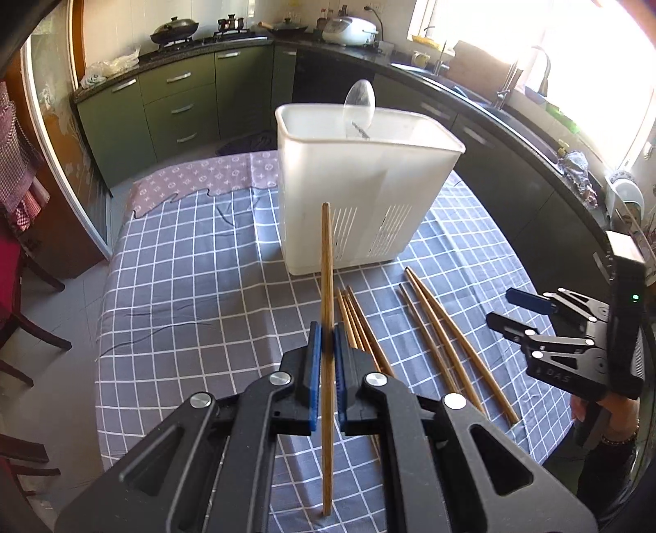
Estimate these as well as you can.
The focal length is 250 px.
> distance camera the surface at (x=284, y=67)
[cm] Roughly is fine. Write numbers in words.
one hundred eighteen centimetres
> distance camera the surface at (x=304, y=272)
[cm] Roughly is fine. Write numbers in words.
twenty-six centimetres
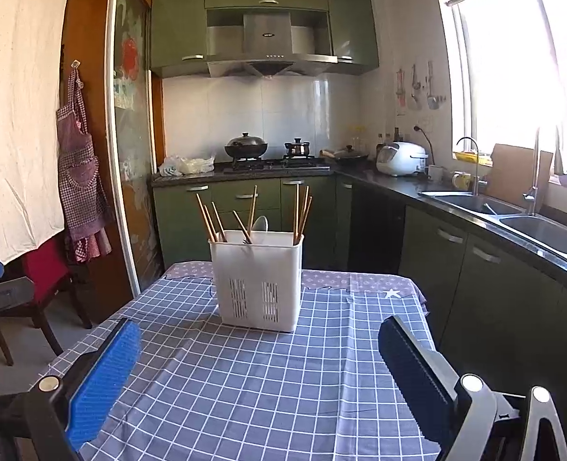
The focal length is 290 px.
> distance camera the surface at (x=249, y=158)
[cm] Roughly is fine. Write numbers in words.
two hundred seventeen centimetres
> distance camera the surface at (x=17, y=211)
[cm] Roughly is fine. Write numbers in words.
seventy-nine centimetres
